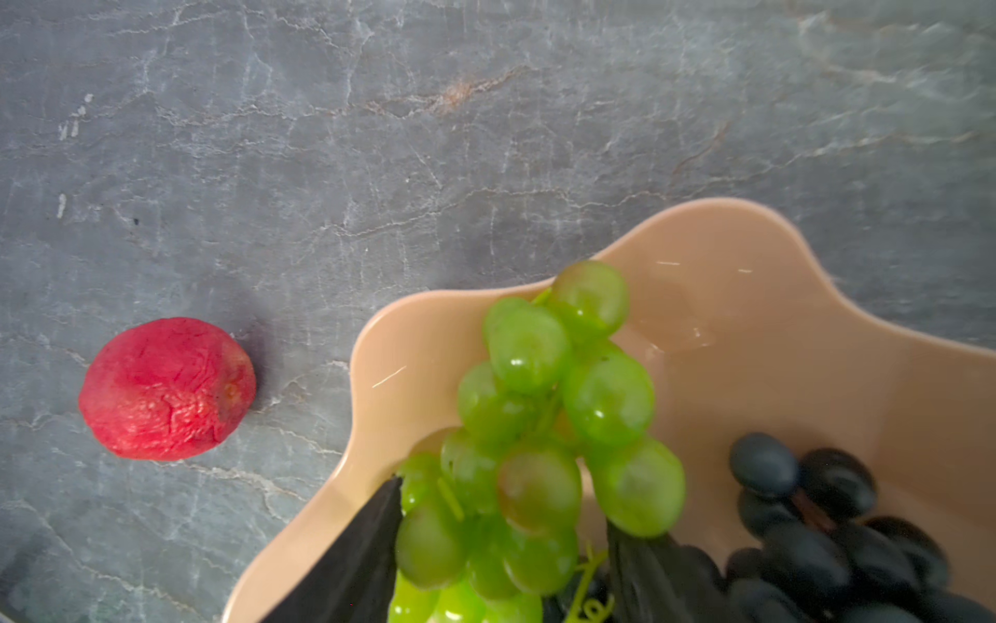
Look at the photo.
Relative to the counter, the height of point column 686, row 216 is 6.8cm.
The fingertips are 6.7cm off the counter.
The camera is 16.3cm above the counter.
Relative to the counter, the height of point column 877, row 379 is 4.5cm.
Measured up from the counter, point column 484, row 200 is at 0.0cm.
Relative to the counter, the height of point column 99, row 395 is 5.7cm.
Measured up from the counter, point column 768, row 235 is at 6.6cm.
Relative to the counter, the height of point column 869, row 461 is 3.0cm.
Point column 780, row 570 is 5.5cm above the counter.
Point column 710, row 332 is 4.2cm above the counter.
